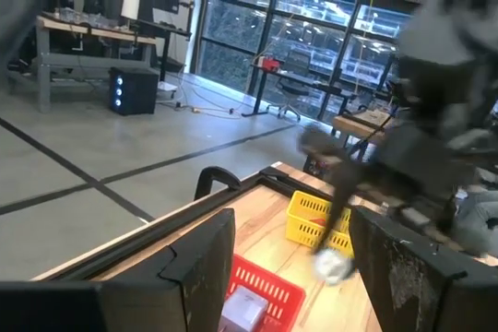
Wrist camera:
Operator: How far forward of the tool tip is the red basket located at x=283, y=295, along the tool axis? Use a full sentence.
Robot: Measured along the approach axis, the fingertips are short of the red basket by 20.4 cm.
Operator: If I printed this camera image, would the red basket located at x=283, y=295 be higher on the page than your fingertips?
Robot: No.
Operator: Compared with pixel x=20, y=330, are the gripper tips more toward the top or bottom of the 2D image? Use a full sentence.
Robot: The gripper tips are nearer the top of the 2D image than pixel x=20, y=330.
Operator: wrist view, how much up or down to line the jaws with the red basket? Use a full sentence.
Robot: The gripper's vertical error to the red basket, expressed in its own frame, is 22.5 cm down.
